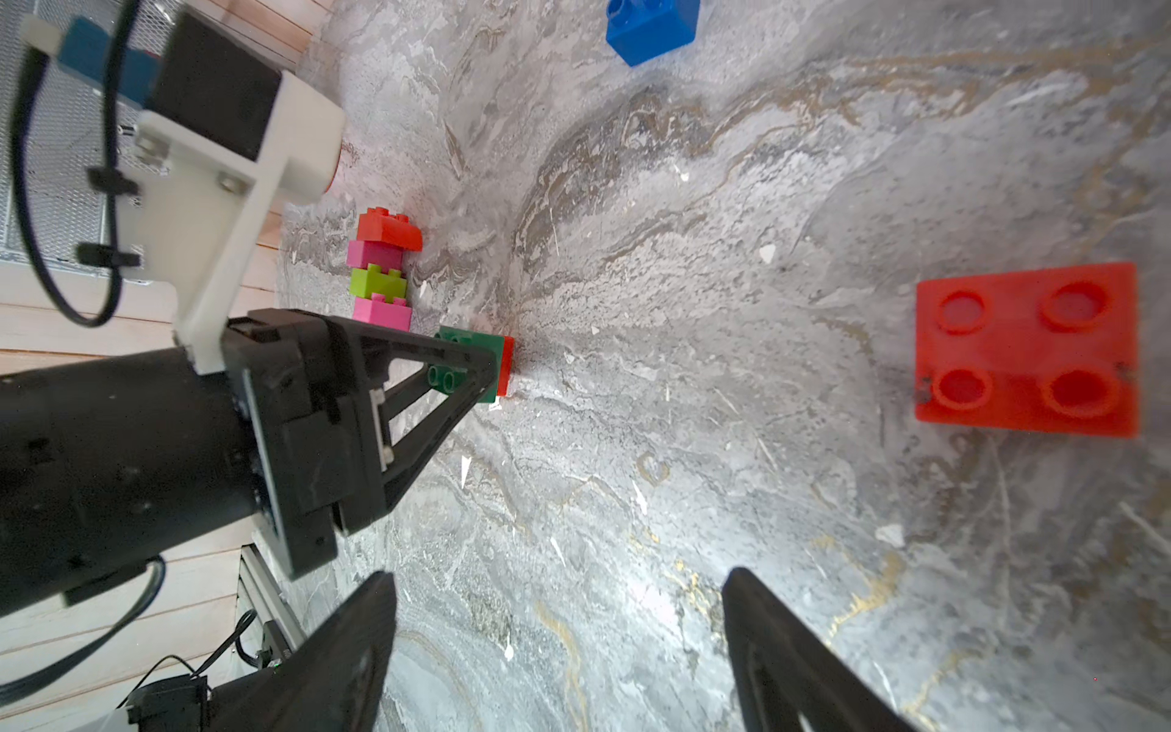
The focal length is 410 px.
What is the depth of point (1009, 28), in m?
0.105
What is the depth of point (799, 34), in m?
0.140
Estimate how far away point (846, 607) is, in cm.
12.1
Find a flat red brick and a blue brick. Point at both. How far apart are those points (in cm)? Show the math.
Flat red brick: at (1026, 349), depth: about 8.6 cm
Blue brick: at (651, 25), depth: about 16.3 cm
Offset across the image: about 13.7 cm
Depth offset = 16.3 - 8.6 = 7.7 cm
Total distance = sqrt(offset across the image^2 + depth offset^2) = sqrt(13.7^2 + 7.7^2) = 15.7 cm
